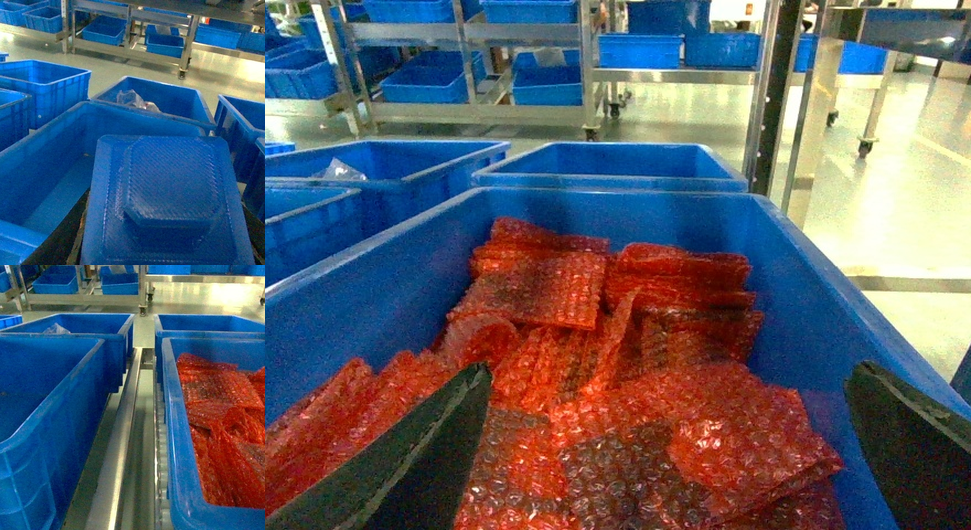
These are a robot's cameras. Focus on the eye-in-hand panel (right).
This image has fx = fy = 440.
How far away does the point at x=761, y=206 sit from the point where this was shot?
18.5 in
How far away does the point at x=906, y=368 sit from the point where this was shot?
7.4 in
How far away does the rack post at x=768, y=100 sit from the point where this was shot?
28.8 in
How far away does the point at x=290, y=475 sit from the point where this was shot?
8.4 in
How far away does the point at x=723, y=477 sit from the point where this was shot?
8.8 in
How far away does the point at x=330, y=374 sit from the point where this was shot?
11.2 in
